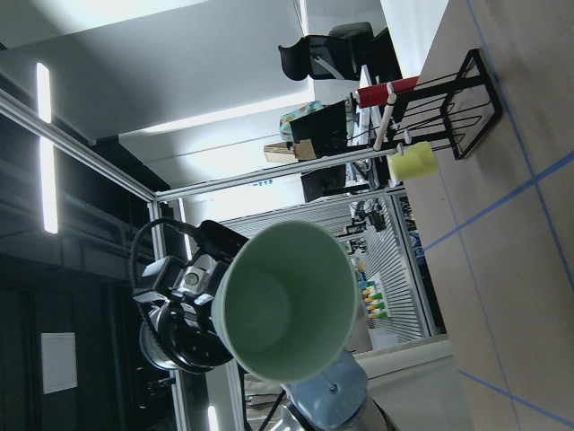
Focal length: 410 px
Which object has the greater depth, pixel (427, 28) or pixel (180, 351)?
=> pixel (427, 28)
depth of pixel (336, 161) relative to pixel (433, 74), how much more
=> approx. 48.4 centimetres
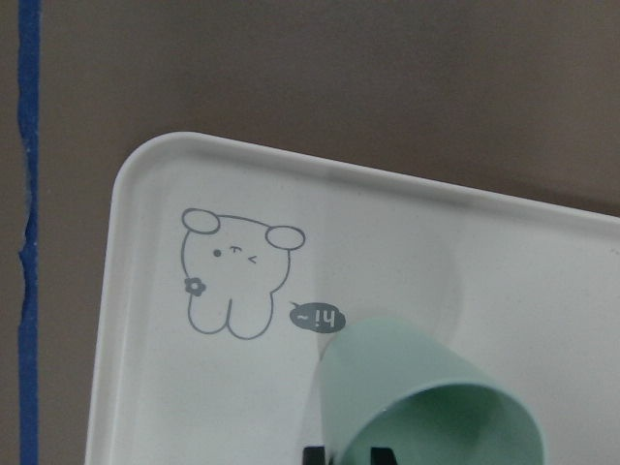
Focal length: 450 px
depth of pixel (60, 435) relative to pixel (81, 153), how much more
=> approx. 3.3 centimetres
